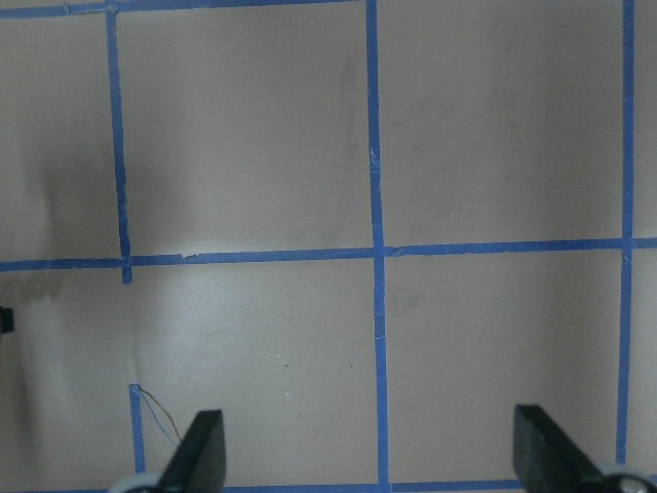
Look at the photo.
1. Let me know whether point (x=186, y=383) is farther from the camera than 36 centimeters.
yes
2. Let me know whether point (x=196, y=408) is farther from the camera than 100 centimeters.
no
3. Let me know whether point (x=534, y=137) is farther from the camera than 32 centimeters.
yes
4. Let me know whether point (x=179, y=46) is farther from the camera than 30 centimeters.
yes
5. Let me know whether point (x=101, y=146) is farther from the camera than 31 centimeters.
yes
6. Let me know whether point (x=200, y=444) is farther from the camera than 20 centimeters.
no
